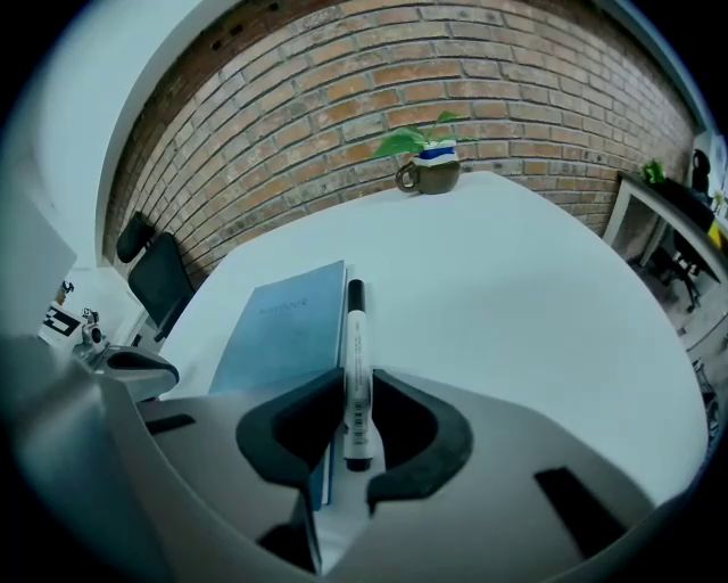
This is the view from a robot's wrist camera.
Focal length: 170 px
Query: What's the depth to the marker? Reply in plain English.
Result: The camera is separated from the marker by 5.4 in.
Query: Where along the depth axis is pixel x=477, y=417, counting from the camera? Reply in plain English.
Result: Pixel x=477, y=417 lies at roughly 3.5 in from the camera.
